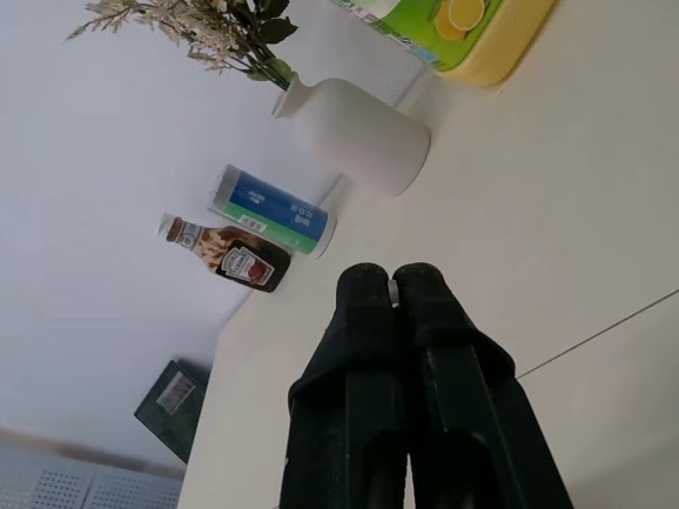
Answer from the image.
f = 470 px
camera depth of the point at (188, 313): 0.889 metres
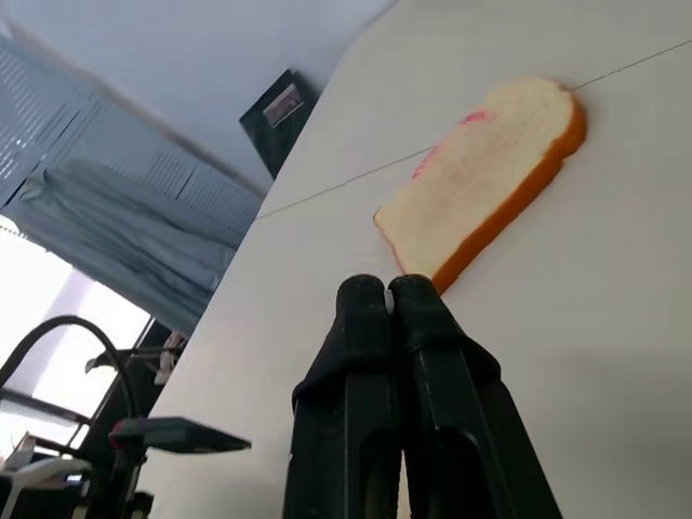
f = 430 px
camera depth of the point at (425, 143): 0.348 metres
